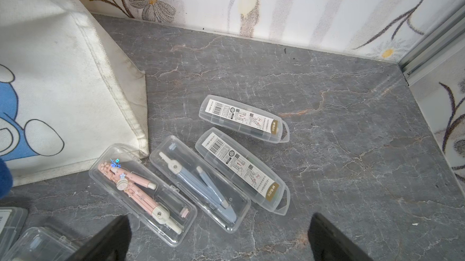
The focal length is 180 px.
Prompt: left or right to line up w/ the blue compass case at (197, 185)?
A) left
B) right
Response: A) left

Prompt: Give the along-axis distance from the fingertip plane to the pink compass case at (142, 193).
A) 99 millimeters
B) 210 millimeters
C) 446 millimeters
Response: A) 99 millimeters

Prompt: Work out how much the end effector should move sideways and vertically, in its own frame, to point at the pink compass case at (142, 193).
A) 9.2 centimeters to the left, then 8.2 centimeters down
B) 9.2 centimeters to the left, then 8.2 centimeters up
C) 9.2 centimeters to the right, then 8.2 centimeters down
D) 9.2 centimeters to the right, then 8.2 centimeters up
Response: A) 9.2 centimeters to the left, then 8.2 centimeters down

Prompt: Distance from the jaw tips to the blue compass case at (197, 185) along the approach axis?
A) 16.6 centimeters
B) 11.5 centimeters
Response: B) 11.5 centimeters

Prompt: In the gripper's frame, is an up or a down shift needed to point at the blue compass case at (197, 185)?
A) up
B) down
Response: B) down

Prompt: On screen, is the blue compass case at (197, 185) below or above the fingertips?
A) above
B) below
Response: A) above

